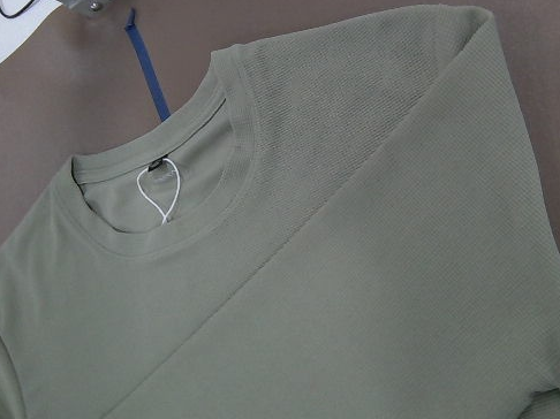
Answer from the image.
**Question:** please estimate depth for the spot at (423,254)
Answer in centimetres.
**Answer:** Roughly 32.5 centimetres

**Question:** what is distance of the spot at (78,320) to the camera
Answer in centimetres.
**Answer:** Roughly 46.0 centimetres

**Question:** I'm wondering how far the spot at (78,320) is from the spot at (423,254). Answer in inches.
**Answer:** Roughly 11.7 inches

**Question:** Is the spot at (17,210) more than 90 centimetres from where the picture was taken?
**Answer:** Nope

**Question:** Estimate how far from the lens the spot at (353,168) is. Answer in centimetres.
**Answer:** Roughly 34.9 centimetres

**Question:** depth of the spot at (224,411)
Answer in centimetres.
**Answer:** Roughly 39.1 centimetres

